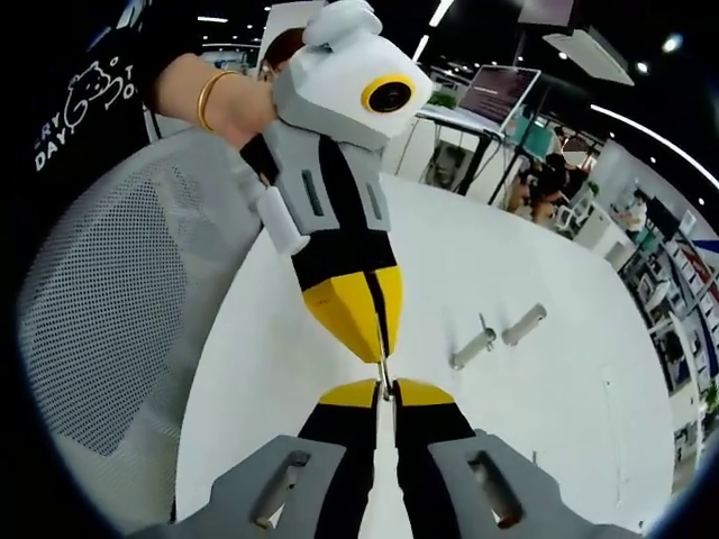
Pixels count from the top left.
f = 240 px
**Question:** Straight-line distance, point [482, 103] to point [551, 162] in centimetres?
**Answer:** 162.7 cm

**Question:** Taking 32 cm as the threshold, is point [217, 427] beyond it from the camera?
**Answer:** no

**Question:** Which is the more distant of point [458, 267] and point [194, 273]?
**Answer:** point [458, 267]

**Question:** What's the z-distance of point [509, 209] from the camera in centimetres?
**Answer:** 199.8 cm

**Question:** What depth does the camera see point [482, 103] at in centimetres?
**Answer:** 54.0 cm

